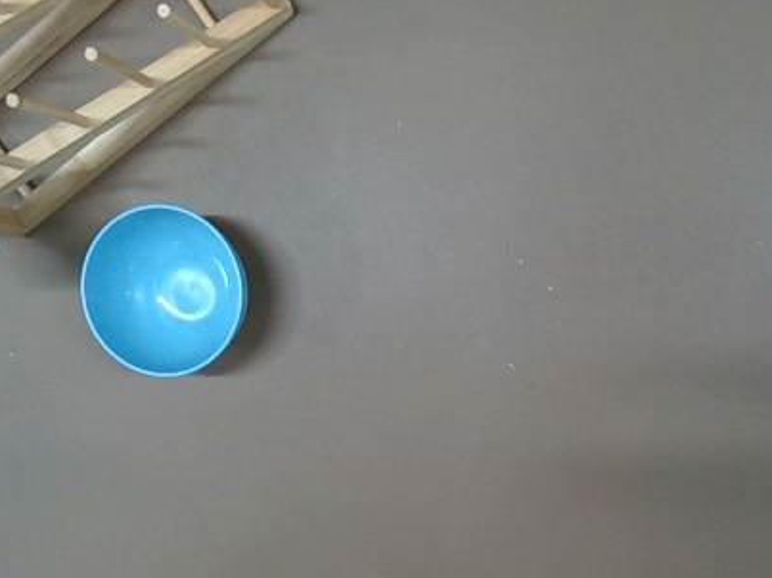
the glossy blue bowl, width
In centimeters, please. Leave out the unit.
13.2
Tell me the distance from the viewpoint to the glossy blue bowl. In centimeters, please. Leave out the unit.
61.8
